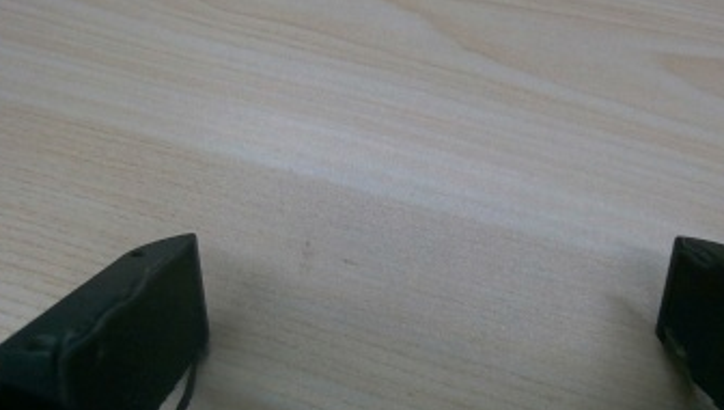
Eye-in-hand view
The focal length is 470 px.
how about point (205, 11), is it farther than 0.31 metres from the camera
Format: JSON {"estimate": false}
What's the depth of point (154, 301) in this frame? Measure in meters. No need to be exact. Format: JSON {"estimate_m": 0.07}
Camera-to-point (197, 39) range? Measure in meters. No need to be exact. Format: JSON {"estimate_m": 0.15}
Does point (606, 29) or point (134, 348) sit farther from the camera? Format: JSON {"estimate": "point (606, 29)"}
Where along the depth axis is point (643, 85), counting from the camera? Measure in meters. No need to be exact. Format: JSON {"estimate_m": 0.13}
